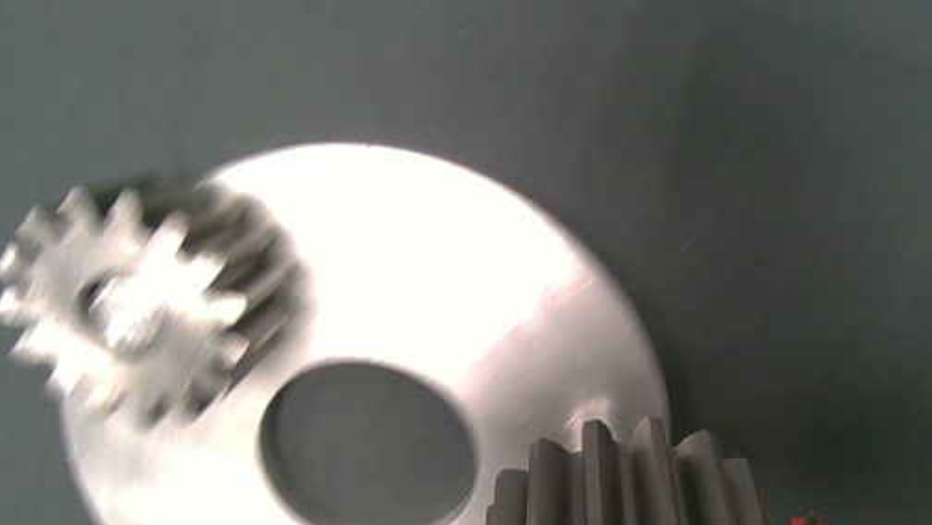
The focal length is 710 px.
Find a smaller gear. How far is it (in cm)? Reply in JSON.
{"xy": [148, 304], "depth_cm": 12.0}
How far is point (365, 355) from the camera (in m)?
0.153
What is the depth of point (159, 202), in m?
0.124
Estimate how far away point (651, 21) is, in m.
0.137
